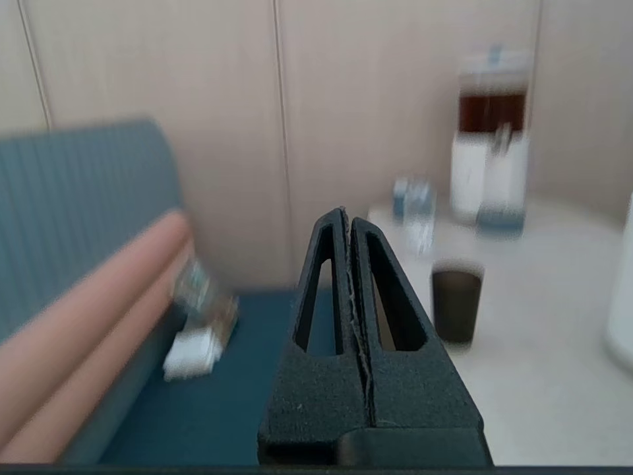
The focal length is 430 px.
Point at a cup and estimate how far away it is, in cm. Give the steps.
Pixel: (457, 304)
Edge pixels: (432, 299), (478, 307)
Apparent size = √((478 − 432)² + (307 − 299)²) = 47 px
Physical size ≈ 6.8 cm
Distance = focal length × physical size ÷ apparent size = 430 × 6.8 ÷ 47 = 62.2 cm
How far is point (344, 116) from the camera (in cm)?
144.1
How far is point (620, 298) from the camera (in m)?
0.59
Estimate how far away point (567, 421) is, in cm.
51.6
